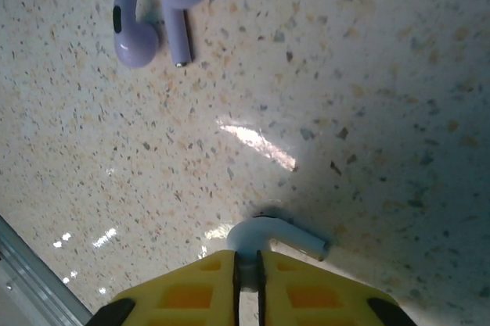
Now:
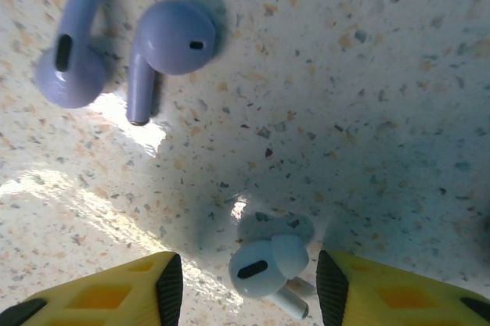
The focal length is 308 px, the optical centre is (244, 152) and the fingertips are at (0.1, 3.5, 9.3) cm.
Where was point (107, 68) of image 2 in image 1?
[161, 33]
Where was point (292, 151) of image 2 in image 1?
[310, 45]
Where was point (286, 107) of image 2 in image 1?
[289, 0]
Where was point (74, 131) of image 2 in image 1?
[155, 96]
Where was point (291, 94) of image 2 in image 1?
out of view
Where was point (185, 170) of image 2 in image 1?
[229, 102]
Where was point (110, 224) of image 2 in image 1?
[194, 175]
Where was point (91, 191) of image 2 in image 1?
[176, 146]
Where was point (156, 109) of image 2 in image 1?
[195, 53]
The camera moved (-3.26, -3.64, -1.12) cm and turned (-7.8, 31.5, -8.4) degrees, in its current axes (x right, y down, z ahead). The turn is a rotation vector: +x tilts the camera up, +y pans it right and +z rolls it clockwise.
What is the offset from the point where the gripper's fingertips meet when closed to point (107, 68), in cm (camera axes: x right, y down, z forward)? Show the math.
In image 1: (161, 33)
Lens distortion: small
Corrected for the turn = (161, 33) rotated by (7.8, -31.5, 8.4) degrees = (-65, -113)
Parallax in y = -113 - 68 = -181 px
Pixels from centre = -113 - 152 = -265 px
Depth = (focal length * move down - pixels from centre * move ahead) / parallax = (308 * (-3.64) - (-265) * (-1.12)) / (-181) = (-1121.12 - 296.8) / (-181) = -1417.92 / (-181) = 7.8 cm
Right of the camera = (x - centre x) * depth / focal length = (107 - 244) * 7.8 / 308 = -3.5 cm
Down from the camera = (y - centre y) * depth / focal length = (68 - 152) * 7.8 / 308 = -2.1 cm
From the fingertips = (right, down, depth) - fingertips = (-3.5, -2.1, 7.8) - (0.1, 3.5, 9.3) = (-3.6, -5.6, -1.5) cm
If I closed now, would that point be between the fingertips? no
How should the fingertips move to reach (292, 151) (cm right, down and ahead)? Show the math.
In image 1: (310, 45)
Lens distortion: small
Corrected for the turn = (310, 45) rotated by (7.8, -31.5, 8.4) degrees = (155, -10)
Parallax in y = -10 - 151 = -161 px
Pixels from centre = -10 - 152 = -162 px
Depth = (focal length * move down - pixels from centre * move ahead) / parallax = (308 * (-3.64) - (-162) * (-1.12)) / (-161) = (-1121.12 - 181.44) / (-161) = -1302.56 / (-161) = 8.1 cm
Right of the camera = (x - centre x) * depth / focal length = (292 - 244) * 8.1 / 308 = 1.3 cm
Down from the camera = (y - centre y) * depth / focal length = (151 - 152) * 8.1 / 308 = 0.0 cm
From the fingertips = (right, down, depth) - fingertips = (1.3, 0.0, 8.1) - (0.1, 3.5, 9.3) = (1.2, -3.5, -1.2) cm
If I closed now, would that point be between the fingertips? no
